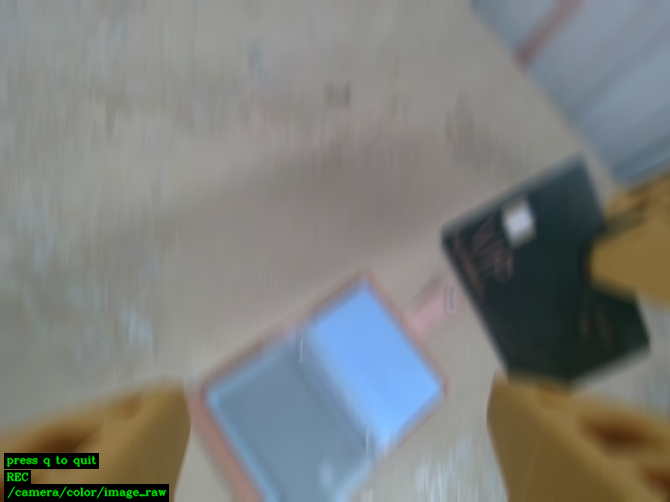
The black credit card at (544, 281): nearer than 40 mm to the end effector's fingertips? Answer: no
